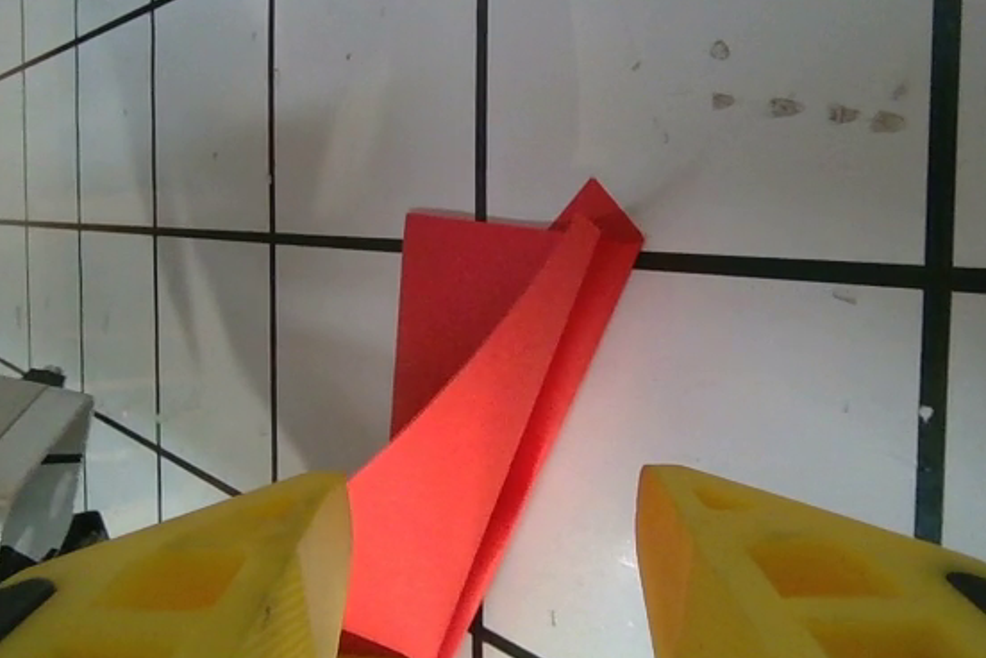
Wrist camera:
how much further does the gripper need to advance to be level with the red paper at <501, 358>
(Unit: centimetres) Leave out the unit.
5
Sighting down the gripper, is the red paper at <501, 358> within 3 centimetres of that line? Write 1 for yes and 0 for no.
1
